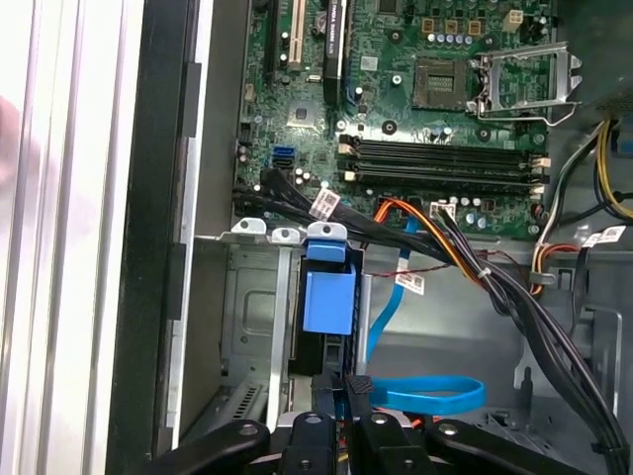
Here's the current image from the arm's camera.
- Quick one: depth of the disk @ (325, 298) in centimeters? No need to be exact. Leave out the unit.
= 17
- Tell me how far into the scene pixel (289, 83) sits, measured from the camera. Give it in centimeters. No need to be exact. Leave out the unit.
= 31
- distance from the disk @ (325, 298) to pixel (155, 399) in centimeters? No need to be exact. Leave out the unit.
= 8
- hey which is further back, pixel (101, 53) or pixel (155, 399)
= pixel (101, 53)
- Work out which of pixel (304, 455) and pixel (432, 328) is closer to the camera.
= pixel (304, 455)
- Which is closest to the camera between pixel (605, 176) and pixel (65, 123)?
= pixel (605, 176)
- Say how far pixel (605, 176) is from pixel (304, 455). Give it in centimeters. No need to be exact. Leave out the unit.
= 30
